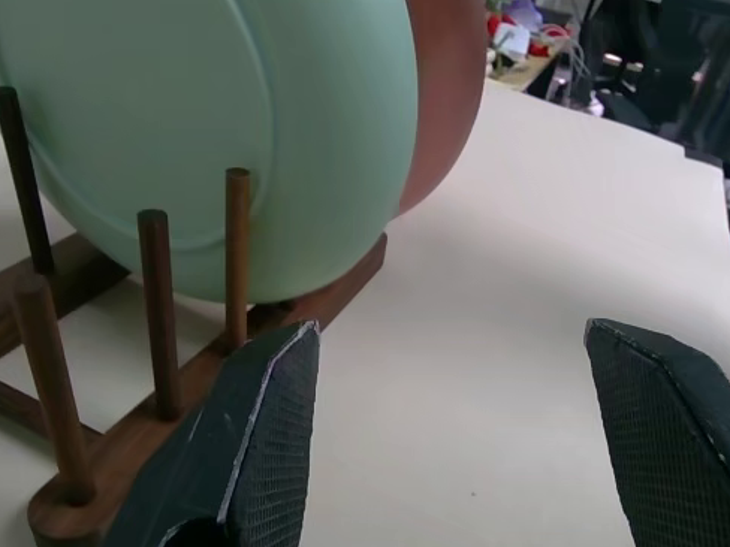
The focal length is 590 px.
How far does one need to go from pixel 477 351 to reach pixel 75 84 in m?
0.197

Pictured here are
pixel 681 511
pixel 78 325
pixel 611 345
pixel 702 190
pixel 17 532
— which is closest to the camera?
pixel 681 511

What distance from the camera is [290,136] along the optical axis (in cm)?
18.2

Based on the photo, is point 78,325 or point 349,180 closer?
point 349,180

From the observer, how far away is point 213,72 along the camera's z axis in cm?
18.2

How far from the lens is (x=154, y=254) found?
167 mm

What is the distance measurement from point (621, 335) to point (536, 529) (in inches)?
5.49

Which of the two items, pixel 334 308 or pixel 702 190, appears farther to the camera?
pixel 702 190

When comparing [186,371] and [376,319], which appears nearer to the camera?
[186,371]

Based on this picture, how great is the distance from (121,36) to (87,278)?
118 millimetres

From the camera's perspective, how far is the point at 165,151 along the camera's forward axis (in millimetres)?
206

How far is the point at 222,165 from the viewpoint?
198 mm

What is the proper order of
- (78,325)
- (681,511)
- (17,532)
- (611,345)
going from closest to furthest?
(681,511) → (611,345) → (17,532) → (78,325)

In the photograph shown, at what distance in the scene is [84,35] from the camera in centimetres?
19.9

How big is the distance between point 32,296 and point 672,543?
131mm

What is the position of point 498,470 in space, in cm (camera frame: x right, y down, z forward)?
(5.1, 7.5, 22.0)

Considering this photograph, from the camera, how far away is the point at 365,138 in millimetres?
181

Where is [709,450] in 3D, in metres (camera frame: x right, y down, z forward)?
(0.038, 0.020, 0.062)

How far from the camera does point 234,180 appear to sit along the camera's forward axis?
189mm

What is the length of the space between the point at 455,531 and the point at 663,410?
143 millimetres

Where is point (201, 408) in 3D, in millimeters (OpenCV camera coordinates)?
(-20, 16, 72)

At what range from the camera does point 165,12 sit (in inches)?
7.05

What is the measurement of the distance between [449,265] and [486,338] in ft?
0.209
